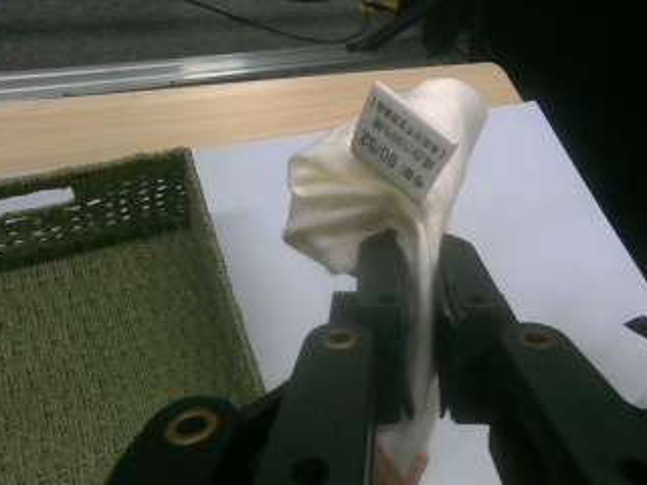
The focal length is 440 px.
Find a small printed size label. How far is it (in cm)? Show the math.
Pixel: (401, 146)
Endpoints: (361, 114), (438, 173)
Span in the image = √((438 - 361)² + (173 - 114)²) = 97 px
Real span ≈ 2.1 cm
Depth = focal length · real span / span in the image = 440 · 2.1 / 97 = 9.5 cm
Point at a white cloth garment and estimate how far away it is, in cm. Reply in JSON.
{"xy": [346, 207], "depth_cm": 10.7}
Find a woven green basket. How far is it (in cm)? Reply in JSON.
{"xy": [94, 330], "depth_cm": 36.9}
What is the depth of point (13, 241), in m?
0.34
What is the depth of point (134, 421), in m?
0.35
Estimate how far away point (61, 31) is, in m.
1.21
